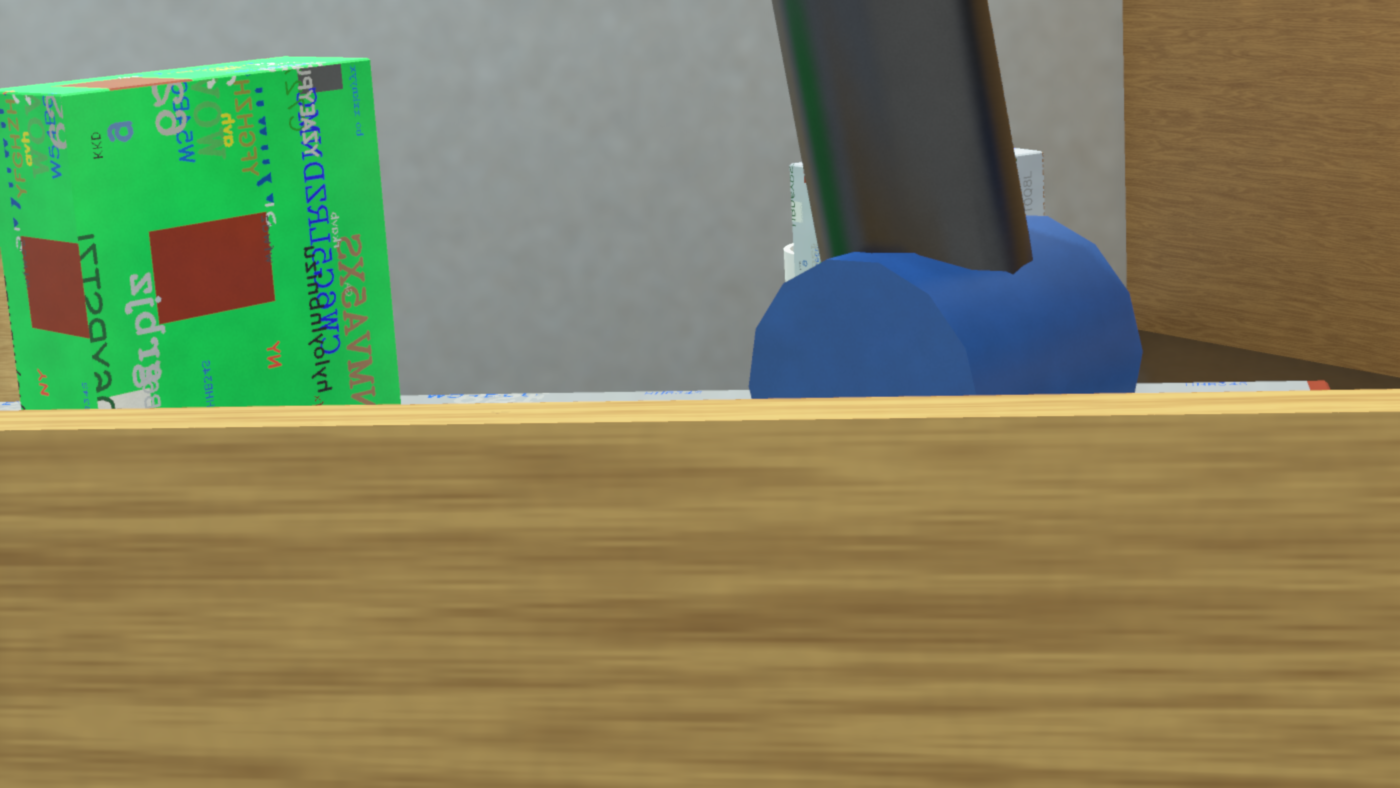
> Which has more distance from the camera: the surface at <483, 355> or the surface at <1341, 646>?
The surface at <483, 355>.
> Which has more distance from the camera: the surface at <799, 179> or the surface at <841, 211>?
The surface at <799, 179>.
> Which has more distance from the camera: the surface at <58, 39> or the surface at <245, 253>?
The surface at <58, 39>.
